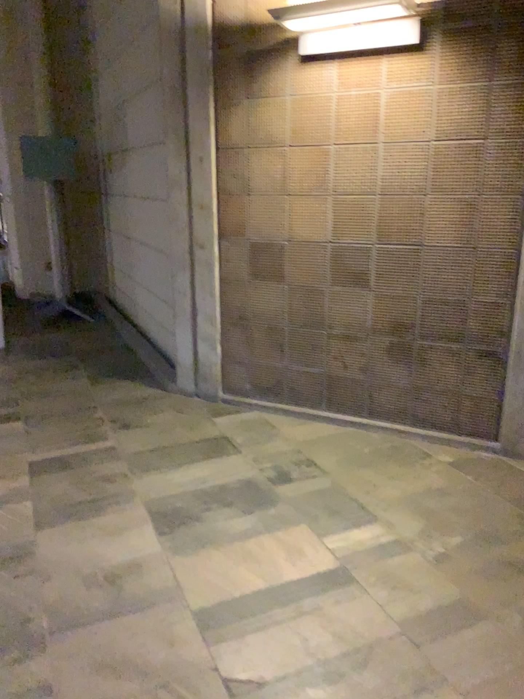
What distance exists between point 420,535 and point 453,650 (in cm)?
61

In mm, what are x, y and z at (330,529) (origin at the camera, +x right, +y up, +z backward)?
(289, -782, -2418)

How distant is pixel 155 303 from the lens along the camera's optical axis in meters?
4.74

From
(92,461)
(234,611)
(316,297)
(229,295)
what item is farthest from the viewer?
(229,295)

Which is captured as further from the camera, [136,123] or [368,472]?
[136,123]

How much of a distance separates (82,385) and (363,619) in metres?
2.73

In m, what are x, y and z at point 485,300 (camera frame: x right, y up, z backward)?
(1.13, 0.21, -2.92)

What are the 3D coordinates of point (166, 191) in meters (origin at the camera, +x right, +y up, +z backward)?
(-0.71, 1.13, -4.36)

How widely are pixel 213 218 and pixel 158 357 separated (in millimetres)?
1349

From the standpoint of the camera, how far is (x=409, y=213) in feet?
9.77

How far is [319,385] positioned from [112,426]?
1.25 meters

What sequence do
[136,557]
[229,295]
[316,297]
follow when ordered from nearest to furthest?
1. [136,557]
2. [316,297]
3. [229,295]

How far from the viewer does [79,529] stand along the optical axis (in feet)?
7.93

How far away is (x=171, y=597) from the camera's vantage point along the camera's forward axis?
2.01 meters

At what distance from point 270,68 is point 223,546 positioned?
7.94ft

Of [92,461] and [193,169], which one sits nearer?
[92,461]

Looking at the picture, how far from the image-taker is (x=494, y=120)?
107 inches

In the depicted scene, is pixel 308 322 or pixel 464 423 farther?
pixel 308 322

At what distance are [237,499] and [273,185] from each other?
1.73m

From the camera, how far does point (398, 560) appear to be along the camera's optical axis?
2.22m

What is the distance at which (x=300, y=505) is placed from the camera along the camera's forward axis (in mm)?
2600

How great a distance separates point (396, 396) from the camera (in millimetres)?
3258

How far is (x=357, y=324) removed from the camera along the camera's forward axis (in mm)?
3252
